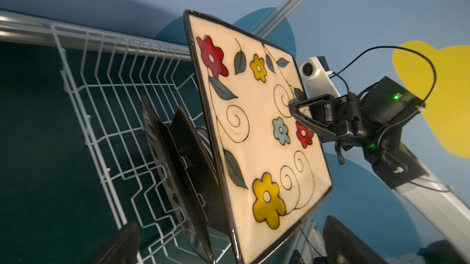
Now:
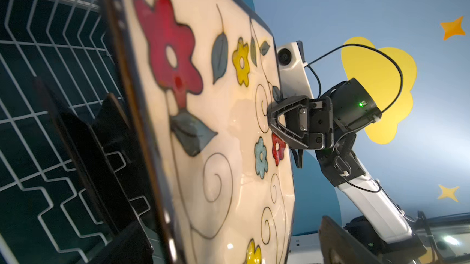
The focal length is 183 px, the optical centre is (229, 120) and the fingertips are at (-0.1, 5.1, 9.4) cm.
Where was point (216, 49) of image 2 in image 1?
[237, 59]
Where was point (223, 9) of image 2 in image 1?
[239, 40]
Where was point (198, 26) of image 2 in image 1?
[224, 48]
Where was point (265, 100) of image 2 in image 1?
[285, 96]
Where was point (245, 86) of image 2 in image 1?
[262, 82]
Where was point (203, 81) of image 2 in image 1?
[228, 71]
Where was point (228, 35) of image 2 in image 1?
[245, 52]
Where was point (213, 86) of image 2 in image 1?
[235, 75]
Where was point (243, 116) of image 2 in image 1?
[260, 98]
